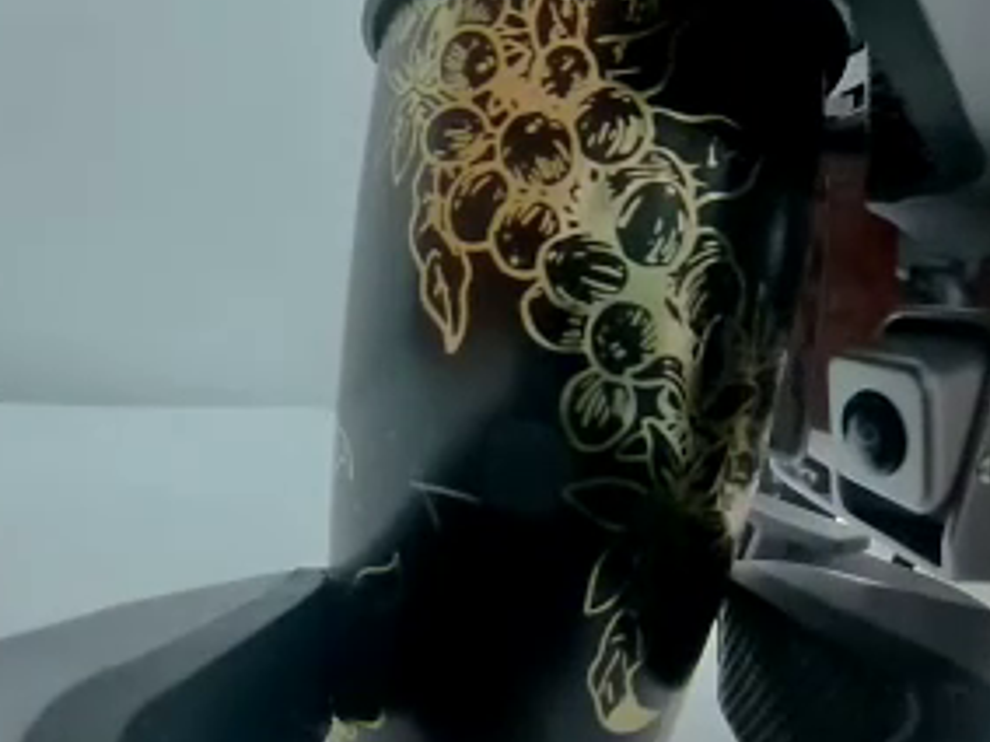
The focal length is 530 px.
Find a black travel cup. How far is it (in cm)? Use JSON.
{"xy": [603, 33], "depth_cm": 6.8}
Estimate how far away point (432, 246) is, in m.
0.076
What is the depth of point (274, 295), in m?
0.492
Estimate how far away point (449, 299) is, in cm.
7.5
